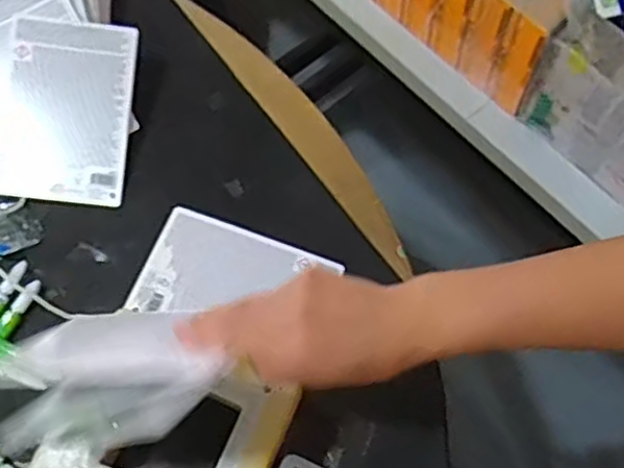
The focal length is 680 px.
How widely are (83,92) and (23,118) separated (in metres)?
0.062

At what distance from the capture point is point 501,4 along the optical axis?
1.995 ft

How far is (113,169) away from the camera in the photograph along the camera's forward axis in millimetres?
655

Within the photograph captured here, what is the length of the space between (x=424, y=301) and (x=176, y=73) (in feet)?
1.355

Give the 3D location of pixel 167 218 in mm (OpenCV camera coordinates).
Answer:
(-134, -10, 637)

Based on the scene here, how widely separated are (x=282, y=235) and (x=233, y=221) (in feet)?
0.157

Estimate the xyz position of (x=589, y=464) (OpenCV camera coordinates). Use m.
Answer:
(0.557, 0.466, 1.301)

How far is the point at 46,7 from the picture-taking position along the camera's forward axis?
2.213ft

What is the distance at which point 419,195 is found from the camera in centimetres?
161.9

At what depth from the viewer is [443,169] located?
5.141 ft

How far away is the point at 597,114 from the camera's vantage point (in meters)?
0.605

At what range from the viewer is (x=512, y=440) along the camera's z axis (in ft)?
4.134

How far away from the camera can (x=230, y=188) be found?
65.6cm

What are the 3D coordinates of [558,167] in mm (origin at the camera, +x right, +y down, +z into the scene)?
(240, -60, 677)

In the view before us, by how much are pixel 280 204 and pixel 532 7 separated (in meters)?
0.270

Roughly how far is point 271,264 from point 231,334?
21.5cm

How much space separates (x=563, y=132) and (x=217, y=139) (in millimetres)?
326

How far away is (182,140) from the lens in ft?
2.202
